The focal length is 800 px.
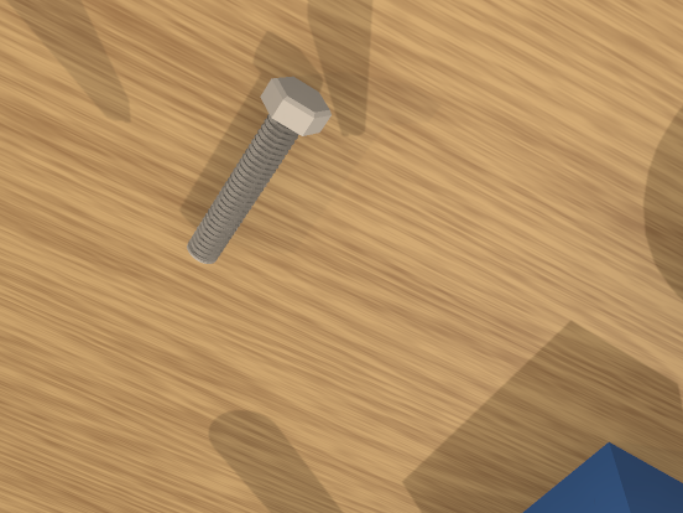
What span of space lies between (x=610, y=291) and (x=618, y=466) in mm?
50

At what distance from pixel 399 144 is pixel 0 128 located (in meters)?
0.089

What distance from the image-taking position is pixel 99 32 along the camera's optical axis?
0.538 ft

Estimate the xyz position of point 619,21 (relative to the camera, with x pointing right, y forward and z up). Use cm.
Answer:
(5.4, 15.7, 4.6)

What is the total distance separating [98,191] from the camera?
18.5cm

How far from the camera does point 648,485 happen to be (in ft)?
0.698

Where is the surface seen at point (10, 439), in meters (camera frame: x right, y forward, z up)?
(-0.097, 0.232, -0.053)

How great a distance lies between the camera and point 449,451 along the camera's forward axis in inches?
8.83

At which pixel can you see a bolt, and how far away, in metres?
[259,161], 0.168 metres

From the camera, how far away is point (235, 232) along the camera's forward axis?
0.189m

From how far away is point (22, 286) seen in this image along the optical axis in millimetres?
201

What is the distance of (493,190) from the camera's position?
0.179 meters

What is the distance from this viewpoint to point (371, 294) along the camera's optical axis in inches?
7.74
